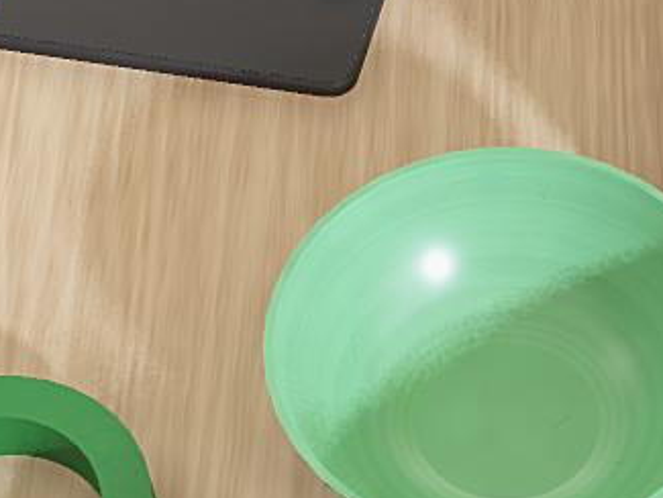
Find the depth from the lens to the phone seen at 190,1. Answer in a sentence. The phone seen at 190,1 sits 872 millimetres from the camera.
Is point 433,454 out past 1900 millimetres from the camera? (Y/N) N.
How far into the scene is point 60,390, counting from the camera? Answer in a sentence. The estimated depth of point 60,390 from the camera is 749 millimetres.
